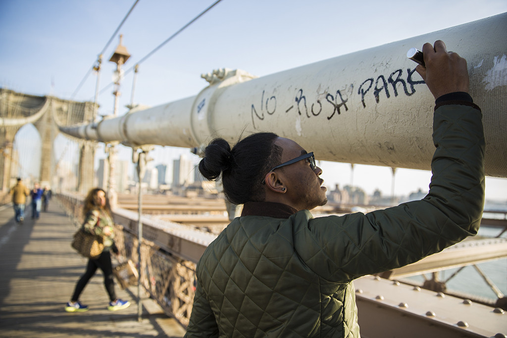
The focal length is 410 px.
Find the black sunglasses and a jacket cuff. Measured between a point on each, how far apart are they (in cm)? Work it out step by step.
Black sunglasses: at (295, 161), depth ~ 125.2 cm
Jacket cuff: at (456, 100), depth ~ 100.9 cm
Difference across the image ~ 39.6 cm
Depth difference = 125.2 - 100.9 = 24.3 cm
Distance = sqrt(difference across the image**2 + depth difference**2) = sqrt(39.6**2 + 24.3**2) = 46.5 cm
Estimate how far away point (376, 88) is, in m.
1.261
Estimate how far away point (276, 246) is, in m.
1.129
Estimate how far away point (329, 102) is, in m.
1.411
